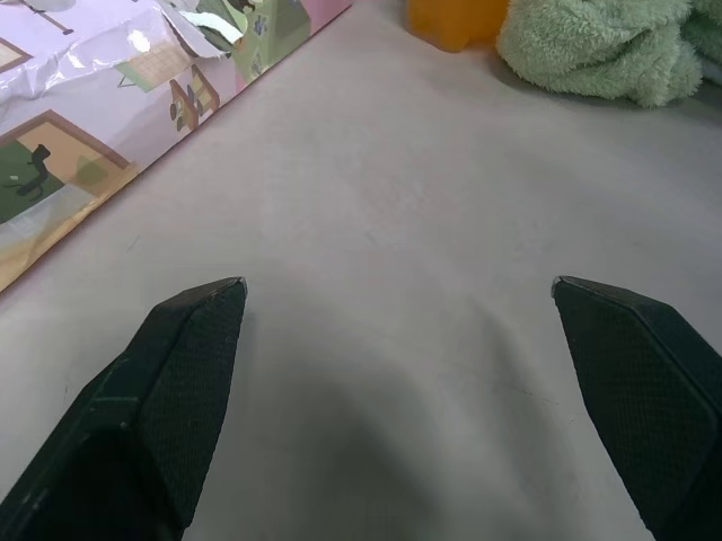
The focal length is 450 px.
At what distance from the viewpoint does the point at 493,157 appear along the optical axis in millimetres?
172

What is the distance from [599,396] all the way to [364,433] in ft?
0.165

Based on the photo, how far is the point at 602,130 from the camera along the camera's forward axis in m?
0.192

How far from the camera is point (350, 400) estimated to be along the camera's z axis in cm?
10.7

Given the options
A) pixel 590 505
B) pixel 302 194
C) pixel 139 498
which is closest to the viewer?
pixel 139 498

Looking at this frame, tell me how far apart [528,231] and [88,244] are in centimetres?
13.6

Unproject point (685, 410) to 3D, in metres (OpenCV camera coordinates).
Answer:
(0.044, 0.019, 0.060)

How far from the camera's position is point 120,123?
129 mm

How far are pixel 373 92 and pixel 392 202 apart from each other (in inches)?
2.73

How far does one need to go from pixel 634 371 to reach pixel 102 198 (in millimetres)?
143

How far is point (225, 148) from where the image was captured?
0.159 m

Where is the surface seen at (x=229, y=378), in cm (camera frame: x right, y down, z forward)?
(-2.9, 2.4, 9.8)

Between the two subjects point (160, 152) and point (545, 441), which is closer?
point (545, 441)

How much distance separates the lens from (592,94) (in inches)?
7.89

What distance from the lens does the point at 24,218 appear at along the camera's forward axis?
0.113 m

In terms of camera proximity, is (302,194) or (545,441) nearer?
(545,441)

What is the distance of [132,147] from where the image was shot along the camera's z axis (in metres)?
0.137

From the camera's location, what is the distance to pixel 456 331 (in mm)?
122

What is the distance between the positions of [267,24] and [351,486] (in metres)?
0.173

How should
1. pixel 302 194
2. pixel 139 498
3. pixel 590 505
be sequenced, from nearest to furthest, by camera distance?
pixel 139 498 < pixel 590 505 < pixel 302 194

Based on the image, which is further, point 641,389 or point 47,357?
point 47,357

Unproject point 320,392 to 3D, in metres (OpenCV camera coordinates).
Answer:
(-0.010, 0.029, 0.107)
